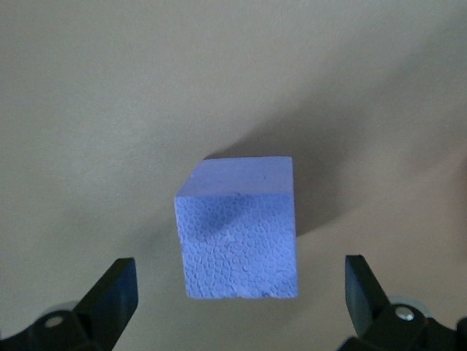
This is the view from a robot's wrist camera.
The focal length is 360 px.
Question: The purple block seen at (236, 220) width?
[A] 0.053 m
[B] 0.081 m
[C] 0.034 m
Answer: A

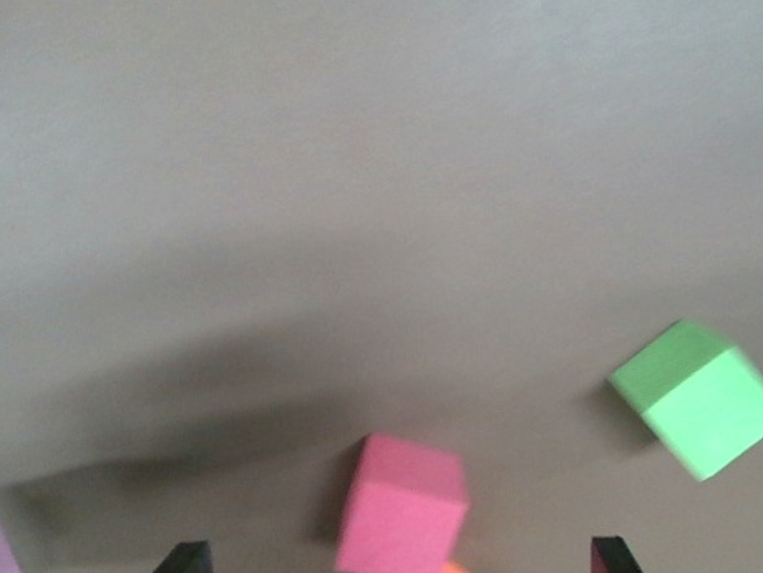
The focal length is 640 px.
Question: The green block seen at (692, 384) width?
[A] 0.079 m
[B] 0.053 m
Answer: A

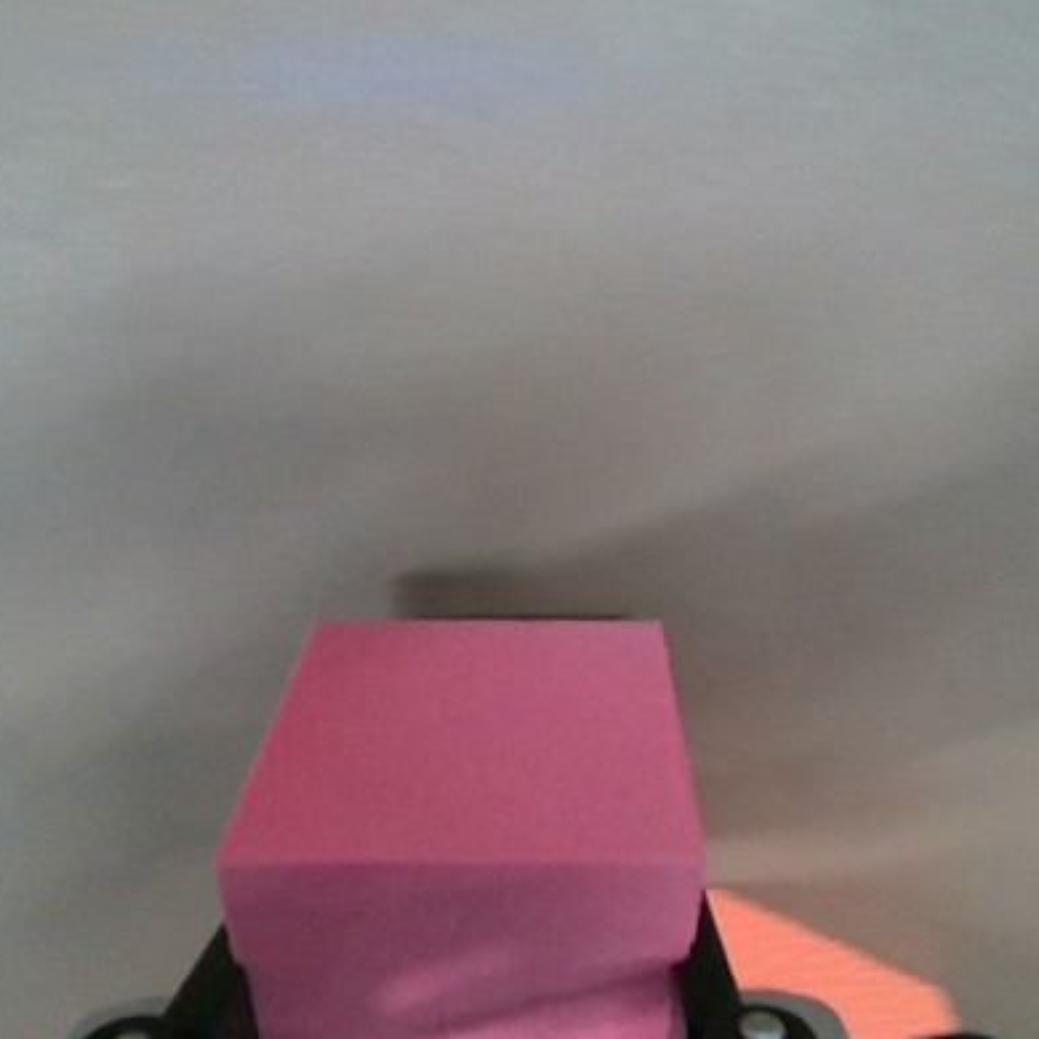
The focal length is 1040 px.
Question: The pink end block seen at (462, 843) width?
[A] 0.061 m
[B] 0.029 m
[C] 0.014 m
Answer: A

